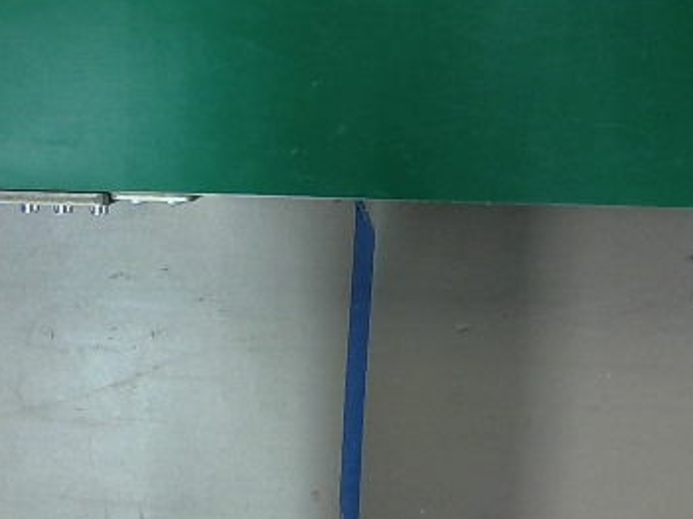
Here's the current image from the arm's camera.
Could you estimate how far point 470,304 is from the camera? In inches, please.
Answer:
17.8 inches, roughly.
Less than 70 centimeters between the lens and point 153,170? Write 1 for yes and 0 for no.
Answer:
1
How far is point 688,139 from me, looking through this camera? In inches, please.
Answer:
Around 14.7 inches.
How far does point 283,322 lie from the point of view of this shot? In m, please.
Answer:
That's 0.450 meters.
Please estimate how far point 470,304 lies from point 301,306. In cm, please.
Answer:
About 8.3 centimeters.
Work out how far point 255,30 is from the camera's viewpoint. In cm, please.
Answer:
I'd say 36.1 centimeters.
